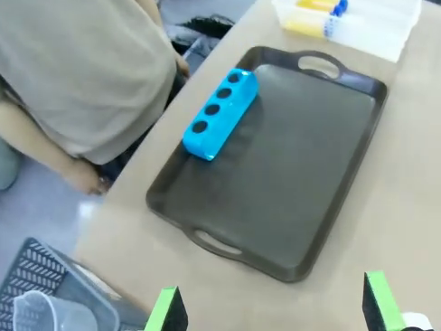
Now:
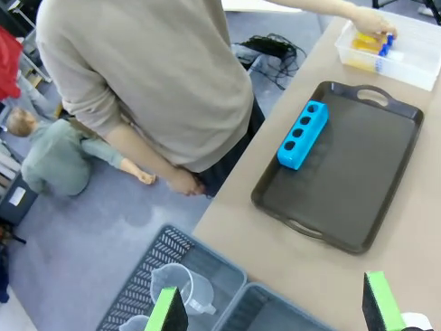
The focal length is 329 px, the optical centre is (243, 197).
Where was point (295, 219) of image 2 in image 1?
[205, 229]
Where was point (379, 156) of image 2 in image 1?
[325, 143]
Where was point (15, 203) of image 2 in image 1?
out of view
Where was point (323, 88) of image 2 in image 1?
[253, 54]
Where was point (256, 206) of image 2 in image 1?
[153, 211]
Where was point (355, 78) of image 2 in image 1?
[297, 44]
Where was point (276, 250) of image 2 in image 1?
[179, 274]
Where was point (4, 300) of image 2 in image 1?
out of view
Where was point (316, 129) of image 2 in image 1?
[240, 106]
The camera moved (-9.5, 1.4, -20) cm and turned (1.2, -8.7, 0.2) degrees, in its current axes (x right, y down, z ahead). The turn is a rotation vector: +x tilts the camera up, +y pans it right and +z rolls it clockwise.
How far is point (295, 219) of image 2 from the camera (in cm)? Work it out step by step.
Same point in image 1: (205, 229)
Lens distortion: small
With the camera's turn undone = (205, 229) rotated by (-1.2, 8.7, -0.2) degrees = (255, 236)
Disparity in x = 255 − 295 = -40 px
Pixels from centre = 255 − 243 = 12 px
Depth = (focal length × move right − pixels from centre × move ahead) / disparity = (329 × (-9.5) − 12 × (-20)) / (-40) = (-3125.5 − (-240)) / (-40) = -2885.5 / (-40) = 72.1 cm
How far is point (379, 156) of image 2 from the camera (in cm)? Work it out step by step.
Same point in image 1: (325, 143)
Lens distortion: too large to triangulate
Depth by eye ≈ 70.4 cm
